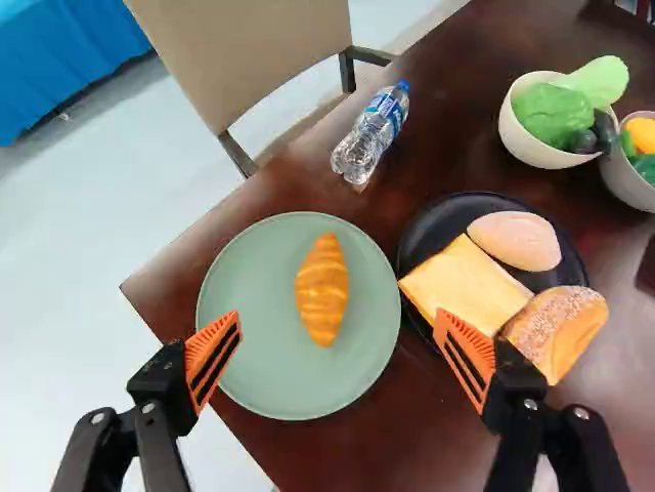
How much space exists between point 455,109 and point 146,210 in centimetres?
136.1

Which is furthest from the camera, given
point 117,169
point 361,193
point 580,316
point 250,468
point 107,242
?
point 117,169

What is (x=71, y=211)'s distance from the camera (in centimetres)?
120.0

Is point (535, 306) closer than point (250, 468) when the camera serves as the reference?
Yes

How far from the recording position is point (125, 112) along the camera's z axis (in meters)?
1.384

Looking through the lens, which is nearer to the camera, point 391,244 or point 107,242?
point 391,244

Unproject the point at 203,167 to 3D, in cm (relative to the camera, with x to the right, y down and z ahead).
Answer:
(-68.3, -45.1, 125.6)

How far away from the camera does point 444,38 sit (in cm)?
49.7

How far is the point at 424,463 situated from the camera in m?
0.271

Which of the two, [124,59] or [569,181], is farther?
[124,59]

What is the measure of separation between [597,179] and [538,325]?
0.312 metres

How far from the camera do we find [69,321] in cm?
103.7

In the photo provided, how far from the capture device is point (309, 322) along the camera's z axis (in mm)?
291

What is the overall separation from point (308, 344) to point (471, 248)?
24.0 cm

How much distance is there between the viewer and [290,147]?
0.414 meters

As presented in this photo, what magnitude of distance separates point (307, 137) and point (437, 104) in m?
0.247

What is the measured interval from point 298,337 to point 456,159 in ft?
1.228

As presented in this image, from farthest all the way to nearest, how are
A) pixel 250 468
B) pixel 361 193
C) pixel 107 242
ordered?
pixel 107 242 → pixel 250 468 → pixel 361 193

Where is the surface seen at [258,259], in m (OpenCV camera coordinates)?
(-0.109, 0.006, 0.342)

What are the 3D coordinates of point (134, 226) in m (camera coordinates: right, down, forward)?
(-0.962, -0.141, 1.163)

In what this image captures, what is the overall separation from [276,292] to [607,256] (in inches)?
18.84

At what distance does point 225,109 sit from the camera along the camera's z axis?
1.994ft

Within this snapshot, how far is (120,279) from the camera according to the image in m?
1.085
